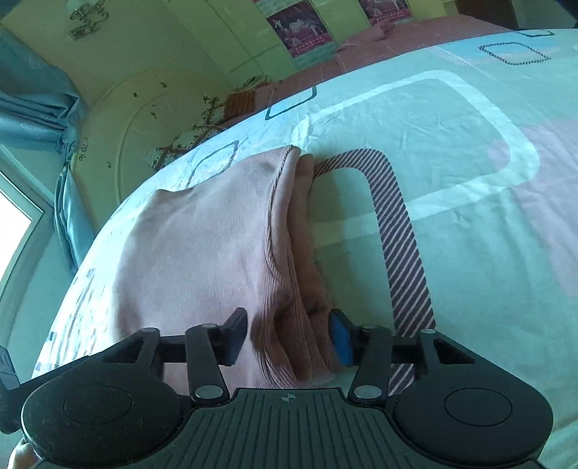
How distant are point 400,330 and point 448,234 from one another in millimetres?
74

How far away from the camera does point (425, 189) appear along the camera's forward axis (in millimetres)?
191

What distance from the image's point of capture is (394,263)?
16.9 cm

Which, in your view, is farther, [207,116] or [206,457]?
[207,116]

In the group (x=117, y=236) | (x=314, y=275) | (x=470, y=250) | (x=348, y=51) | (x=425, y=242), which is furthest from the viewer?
(x=348, y=51)

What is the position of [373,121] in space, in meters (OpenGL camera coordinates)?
(0.099, 0.149, -0.278)

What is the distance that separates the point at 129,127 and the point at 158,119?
0.211 m

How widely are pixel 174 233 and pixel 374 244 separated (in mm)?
194

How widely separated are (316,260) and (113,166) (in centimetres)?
108.7

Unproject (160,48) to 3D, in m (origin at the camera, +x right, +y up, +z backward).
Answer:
(-0.871, 1.373, -1.302)

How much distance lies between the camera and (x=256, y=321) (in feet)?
0.468

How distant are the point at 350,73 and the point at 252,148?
8.94 inches

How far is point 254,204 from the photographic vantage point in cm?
22.1

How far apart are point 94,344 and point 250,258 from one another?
0.316 metres

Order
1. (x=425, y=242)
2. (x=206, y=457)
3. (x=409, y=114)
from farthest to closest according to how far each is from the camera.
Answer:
(x=409, y=114) > (x=425, y=242) > (x=206, y=457)

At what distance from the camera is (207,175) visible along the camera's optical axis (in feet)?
1.384

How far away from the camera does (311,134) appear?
12.93 inches

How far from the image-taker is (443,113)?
22.5 centimetres

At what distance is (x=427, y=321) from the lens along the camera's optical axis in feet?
0.444

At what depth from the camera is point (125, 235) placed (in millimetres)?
466

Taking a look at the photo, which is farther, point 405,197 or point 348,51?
point 348,51

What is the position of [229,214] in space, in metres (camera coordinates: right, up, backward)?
(-0.052, 0.031, -0.234)

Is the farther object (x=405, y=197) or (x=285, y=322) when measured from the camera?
(x=405, y=197)
